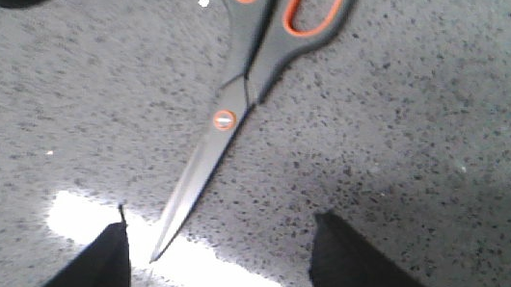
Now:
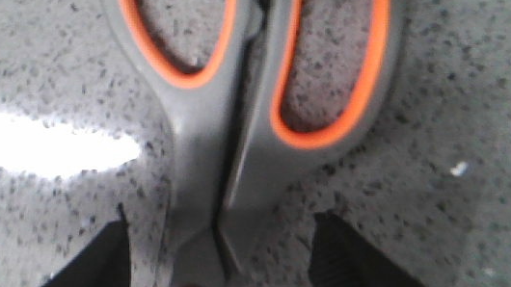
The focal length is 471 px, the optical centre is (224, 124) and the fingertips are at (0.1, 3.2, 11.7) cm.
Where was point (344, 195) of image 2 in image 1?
[320, 75]
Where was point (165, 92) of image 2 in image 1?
[232, 5]
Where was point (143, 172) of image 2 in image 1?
[213, 53]
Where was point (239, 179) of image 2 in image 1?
[262, 50]
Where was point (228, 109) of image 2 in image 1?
[261, 17]
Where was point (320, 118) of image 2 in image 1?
[310, 27]
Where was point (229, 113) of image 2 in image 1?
[262, 21]
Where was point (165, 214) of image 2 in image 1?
[220, 75]
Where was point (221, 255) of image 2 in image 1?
[246, 91]
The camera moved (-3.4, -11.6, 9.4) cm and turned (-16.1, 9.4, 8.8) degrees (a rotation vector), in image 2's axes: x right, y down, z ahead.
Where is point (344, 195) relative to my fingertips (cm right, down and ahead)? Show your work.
Match in image 1: (320, 75)
Lens distortion: small
Corrected for the turn = (320, 75) rotated by (16.1, -9.4, -8.8) degrees = (226, -73)
Disparity in y = -73 - 195 = -268 px
Pixels from centre = -73 - 124 = -197 px
Depth = (focal length * move down - pixels from centre * move ahead) / disparity = (471 * (-11.6) - (-197) * 9.4) / (-268) = (-5463.6 - (-1851.8)) / (-268) = -3611.8 / (-268) = 13.5 cm
Right of the camera = (x - centre x) * depth / focal length = (344 - 224) * 13.5 / 471 = 3.4 cm
Down from the camera = (y - centre y) * depth / focal length = (195 - 124) * 13.5 / 471 = 2.0 cm
From the fingertips = (right, down, depth) - fingertips = (3.4, 2.0, 13.5) - (0.1, 3.2, 11.7) = (3.3, -1.2, 1.8) cm
Would closing now pinch that exact spot? no
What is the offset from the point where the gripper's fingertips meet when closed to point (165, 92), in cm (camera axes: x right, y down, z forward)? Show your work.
Match in image 1: (232, 5)
Lens distortion: small
Corrected for the turn = (232, 5) rotated by (16.1, -9.4, -8.8) degrees = (118, -147)
Disparity in y = -147 - 92 = -239 px
Pixels from centre = -147 - 124 = -271 px
Depth = (focal length * move down - pixels from centre * move ahead) / disparity = (471 * (-11.6) - (-271) * 9.4) / (-239) = (-5463.6 - (-2547.4)) / (-239) = -2916.2 / (-239) = 12.2 cm
Right of the camera = (x - centre x) * depth / focal length = (165 - 224) * 12.2 / 471 = -1.5 cm
Down from the camera = (y - centre y) * depth / focal length = (92 - 124) * 12.2 / 471 = -0.8 cm
From the fingertips = (right, down, depth) - fingertips = (-1.5, -0.8, 12.2) - (0.1, 3.2, 11.7) = (-1.6, -4.0, 0.5) cm
Would closing now pinch that exact spot? no
